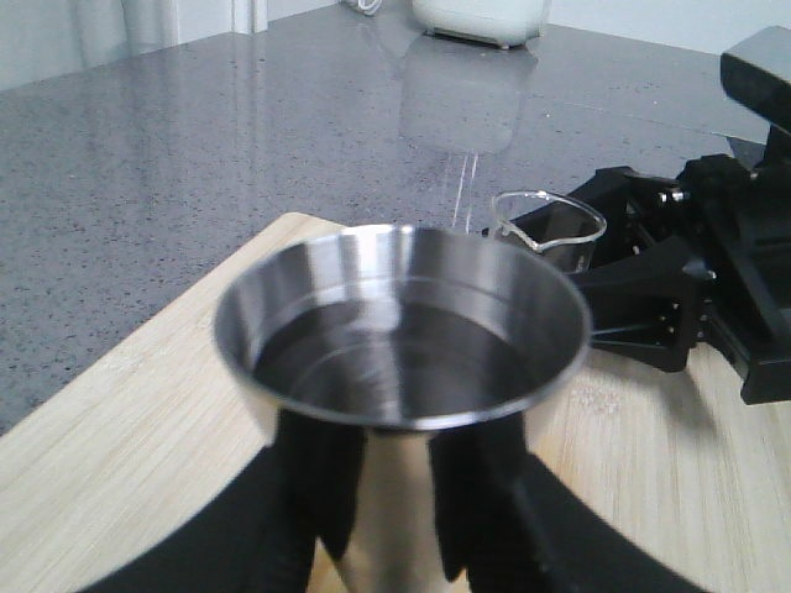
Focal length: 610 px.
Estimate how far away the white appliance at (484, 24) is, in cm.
92.3
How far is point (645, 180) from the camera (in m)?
0.28
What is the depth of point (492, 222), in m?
0.26
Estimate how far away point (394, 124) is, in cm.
58.0
